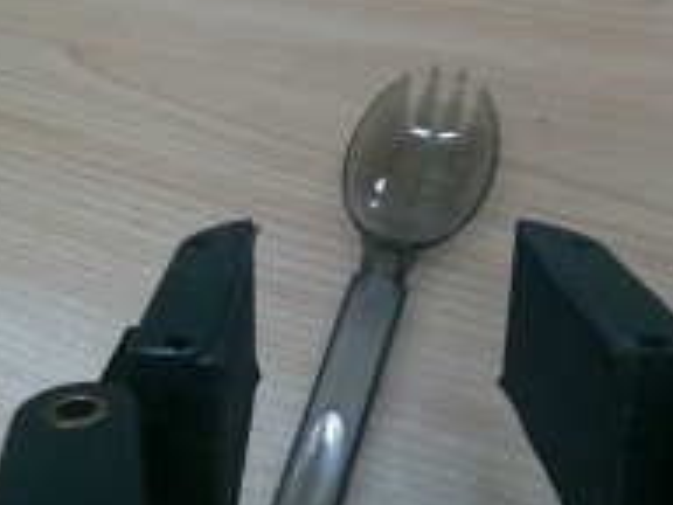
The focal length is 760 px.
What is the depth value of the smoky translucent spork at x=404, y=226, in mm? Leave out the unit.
152
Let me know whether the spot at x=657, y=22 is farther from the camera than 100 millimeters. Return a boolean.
true
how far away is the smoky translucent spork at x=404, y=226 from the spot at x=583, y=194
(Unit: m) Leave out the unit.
0.038
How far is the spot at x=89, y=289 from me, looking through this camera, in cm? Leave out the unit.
15.3
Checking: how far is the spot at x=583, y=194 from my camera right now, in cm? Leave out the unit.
15.6
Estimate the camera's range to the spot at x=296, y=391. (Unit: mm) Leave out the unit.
140
